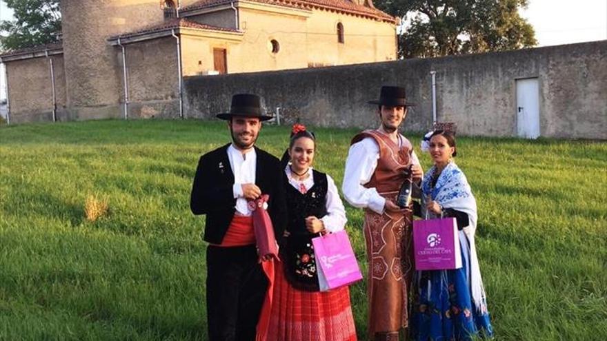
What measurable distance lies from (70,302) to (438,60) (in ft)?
52.3

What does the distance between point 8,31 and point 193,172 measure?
1477 inches

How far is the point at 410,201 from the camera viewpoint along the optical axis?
14.2 ft

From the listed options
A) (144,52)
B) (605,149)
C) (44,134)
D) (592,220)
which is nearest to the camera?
(592,220)

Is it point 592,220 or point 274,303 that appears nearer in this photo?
point 274,303

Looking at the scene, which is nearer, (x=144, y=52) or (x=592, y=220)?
(x=592, y=220)

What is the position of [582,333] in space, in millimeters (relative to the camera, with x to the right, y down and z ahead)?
(1844, 1080, 4223)

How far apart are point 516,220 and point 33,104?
29.8 meters

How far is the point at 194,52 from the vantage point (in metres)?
26.6

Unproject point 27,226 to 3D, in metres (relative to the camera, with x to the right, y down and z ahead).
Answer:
(-3.14, 0.64, 7.28)

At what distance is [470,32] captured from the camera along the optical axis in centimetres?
3841

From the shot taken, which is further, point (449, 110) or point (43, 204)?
point (449, 110)

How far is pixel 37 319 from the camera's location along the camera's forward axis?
457 centimetres

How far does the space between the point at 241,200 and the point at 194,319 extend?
4.34 feet

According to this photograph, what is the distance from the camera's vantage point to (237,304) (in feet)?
12.9

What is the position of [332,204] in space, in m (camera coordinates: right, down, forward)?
(0.19, 0.22, 4.16)

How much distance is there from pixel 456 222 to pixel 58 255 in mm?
3970

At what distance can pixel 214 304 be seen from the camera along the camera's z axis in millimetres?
3873

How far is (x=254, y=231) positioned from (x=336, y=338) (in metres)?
0.88

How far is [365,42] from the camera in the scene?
116 feet

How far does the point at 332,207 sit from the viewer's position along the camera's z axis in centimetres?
416

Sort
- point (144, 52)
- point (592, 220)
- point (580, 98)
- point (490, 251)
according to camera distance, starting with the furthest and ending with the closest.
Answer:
point (144, 52) > point (580, 98) > point (592, 220) > point (490, 251)

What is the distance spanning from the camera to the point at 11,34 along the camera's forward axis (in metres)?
42.3
